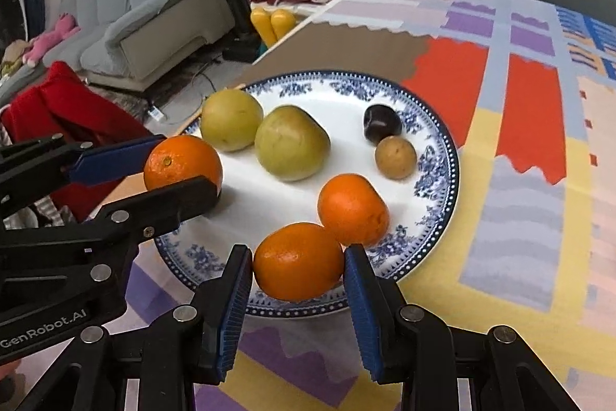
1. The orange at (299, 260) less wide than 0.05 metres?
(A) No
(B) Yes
(B) Yes
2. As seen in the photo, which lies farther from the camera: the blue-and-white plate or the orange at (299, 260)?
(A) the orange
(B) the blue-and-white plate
(B) the blue-and-white plate
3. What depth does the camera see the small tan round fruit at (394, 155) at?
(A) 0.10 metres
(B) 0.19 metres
(B) 0.19 metres
